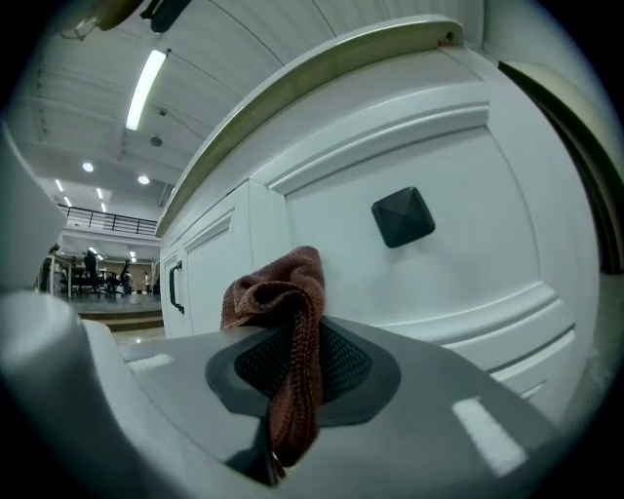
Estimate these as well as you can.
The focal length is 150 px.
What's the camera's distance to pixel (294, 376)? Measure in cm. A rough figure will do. Maybe 8 centimeters.
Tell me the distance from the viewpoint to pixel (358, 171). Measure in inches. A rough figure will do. Depth: 4 inches.
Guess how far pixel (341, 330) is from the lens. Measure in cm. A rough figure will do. Maybe 8 centimeters.
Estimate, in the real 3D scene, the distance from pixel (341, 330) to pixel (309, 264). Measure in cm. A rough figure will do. Estimated: 5 centimeters.
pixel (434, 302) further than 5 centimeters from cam yes
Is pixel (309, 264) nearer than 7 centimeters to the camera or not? no
